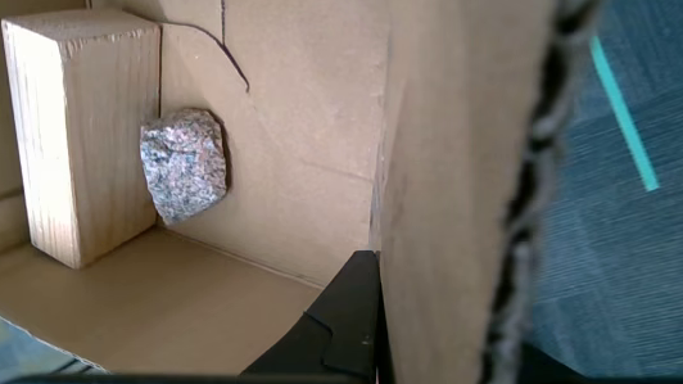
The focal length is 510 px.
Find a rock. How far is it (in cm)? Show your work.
Pixel: (182, 166)
Edge pixels: (172, 112), (201, 211)
Apparent size = sqrt((201 - 172)^2 + (211 - 112)^2) = 103 px
Actual size ≈ 5.1 cm
Depth = focal length * actual size / apparent size = 510 * 5.1 / 103 = 25.3 cm
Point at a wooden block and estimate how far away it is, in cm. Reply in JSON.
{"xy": [76, 127], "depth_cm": 22.1}
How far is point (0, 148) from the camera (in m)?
0.25
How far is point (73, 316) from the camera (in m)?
0.24
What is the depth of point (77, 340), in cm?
23.1
